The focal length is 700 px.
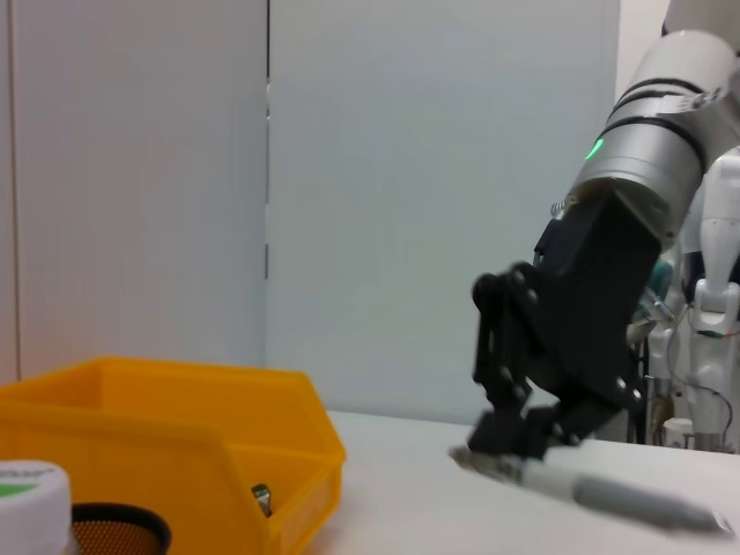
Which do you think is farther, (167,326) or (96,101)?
(167,326)

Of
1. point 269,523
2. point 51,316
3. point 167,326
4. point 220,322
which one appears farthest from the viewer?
point 220,322

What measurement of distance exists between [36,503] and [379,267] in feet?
2.264

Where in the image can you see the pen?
(619,500)

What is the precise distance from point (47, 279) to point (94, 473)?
16.4 centimetres

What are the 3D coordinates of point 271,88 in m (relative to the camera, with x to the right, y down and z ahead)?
(-0.110, -0.232, 0.854)

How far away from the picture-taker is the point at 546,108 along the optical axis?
77.7 centimetres

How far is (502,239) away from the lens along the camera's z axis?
0.806 metres

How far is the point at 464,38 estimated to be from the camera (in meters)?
0.790

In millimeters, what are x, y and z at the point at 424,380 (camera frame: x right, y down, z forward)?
(76, 121, 848)

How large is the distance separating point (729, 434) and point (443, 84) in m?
1.398

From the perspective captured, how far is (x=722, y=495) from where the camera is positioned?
0.627m

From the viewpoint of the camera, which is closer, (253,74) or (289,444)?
(289,444)

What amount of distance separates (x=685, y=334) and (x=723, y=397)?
0.954 ft

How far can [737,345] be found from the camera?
1.756m

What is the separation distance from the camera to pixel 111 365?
577 millimetres

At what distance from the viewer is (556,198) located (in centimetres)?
78.6

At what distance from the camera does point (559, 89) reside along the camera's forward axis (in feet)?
2.532
